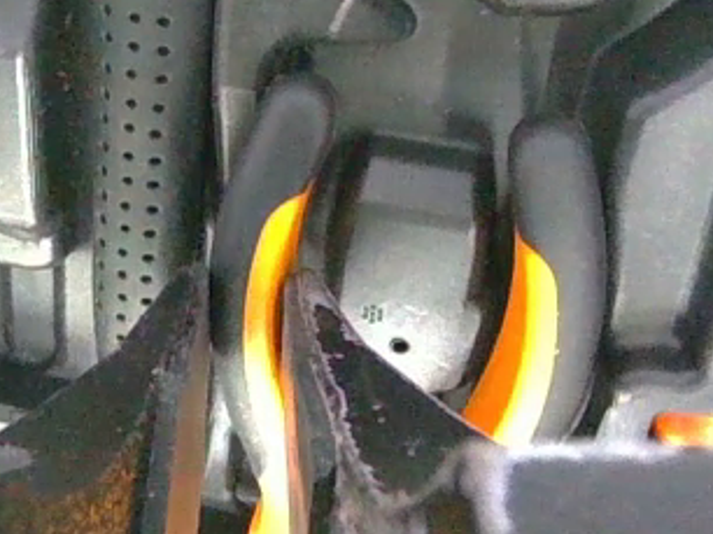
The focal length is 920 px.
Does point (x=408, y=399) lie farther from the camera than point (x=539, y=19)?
no

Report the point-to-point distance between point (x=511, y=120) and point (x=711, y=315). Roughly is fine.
About 0.04 meters, straight-line.

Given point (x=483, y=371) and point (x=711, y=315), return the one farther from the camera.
Point (x=483, y=371) is further away.

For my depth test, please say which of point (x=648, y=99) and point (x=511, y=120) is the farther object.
My answer is point (x=511, y=120).

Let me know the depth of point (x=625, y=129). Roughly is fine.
The depth is 0.13 meters.

